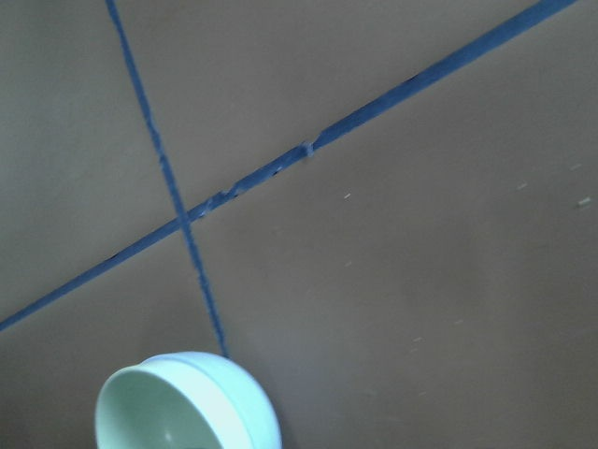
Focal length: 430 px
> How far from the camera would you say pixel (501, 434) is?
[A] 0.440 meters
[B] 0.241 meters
B
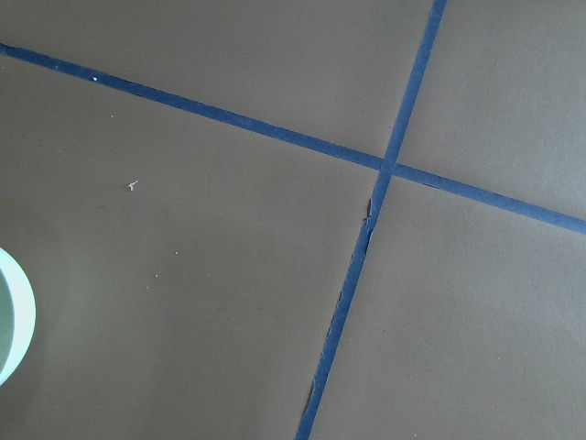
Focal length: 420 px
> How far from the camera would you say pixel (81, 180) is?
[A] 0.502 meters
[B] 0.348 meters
B
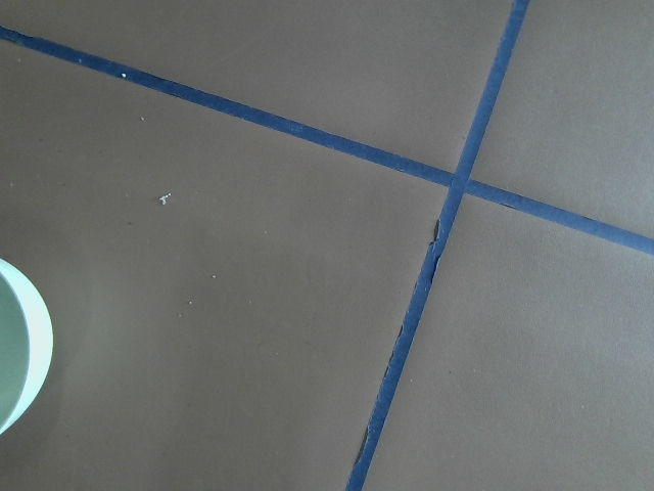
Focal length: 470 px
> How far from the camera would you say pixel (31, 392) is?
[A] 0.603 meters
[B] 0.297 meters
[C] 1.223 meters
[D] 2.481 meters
B
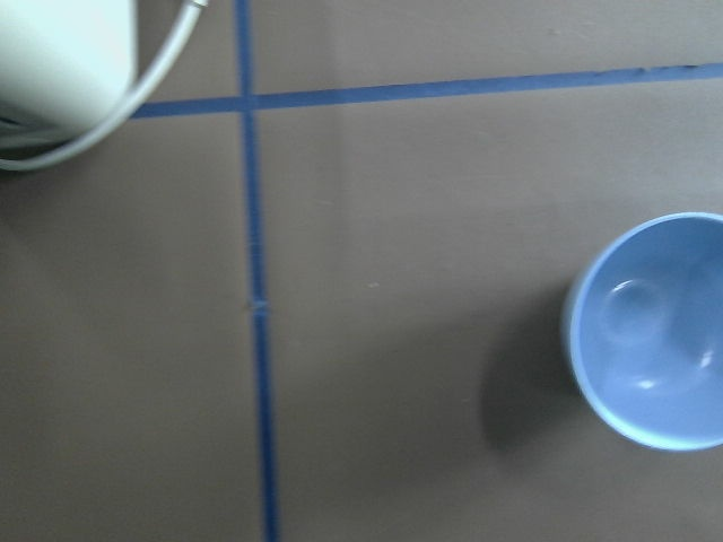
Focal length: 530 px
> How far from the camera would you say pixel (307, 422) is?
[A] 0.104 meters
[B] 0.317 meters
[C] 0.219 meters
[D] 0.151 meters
B
